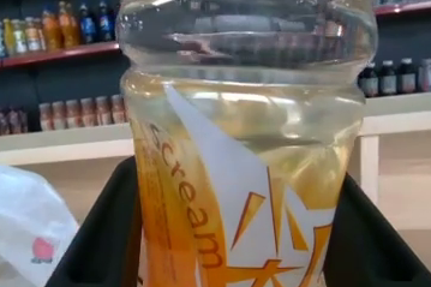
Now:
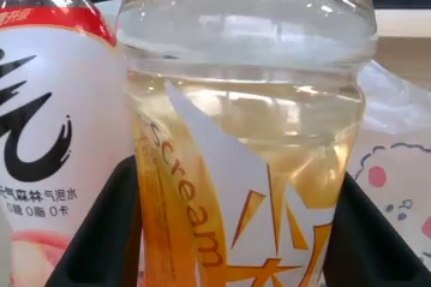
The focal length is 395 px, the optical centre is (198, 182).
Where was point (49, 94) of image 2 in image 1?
out of view
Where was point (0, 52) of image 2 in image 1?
out of view
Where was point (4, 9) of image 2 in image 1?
out of view
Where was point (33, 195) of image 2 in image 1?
out of view
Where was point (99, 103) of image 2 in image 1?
out of view
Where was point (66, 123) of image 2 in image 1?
out of view
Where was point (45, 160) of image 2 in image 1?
out of view
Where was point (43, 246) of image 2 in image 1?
out of view
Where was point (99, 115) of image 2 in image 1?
out of view
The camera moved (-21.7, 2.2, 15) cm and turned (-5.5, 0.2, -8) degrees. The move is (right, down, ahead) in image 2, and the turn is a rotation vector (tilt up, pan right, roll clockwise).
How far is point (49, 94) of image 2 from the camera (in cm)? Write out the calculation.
Match in image 1: out of view, so can't triangulate
Estimated depth ≈ 14.1 cm
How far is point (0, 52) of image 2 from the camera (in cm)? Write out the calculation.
Match in image 1: out of view, so can't triangulate
Estimated depth ≈ 13.6 cm
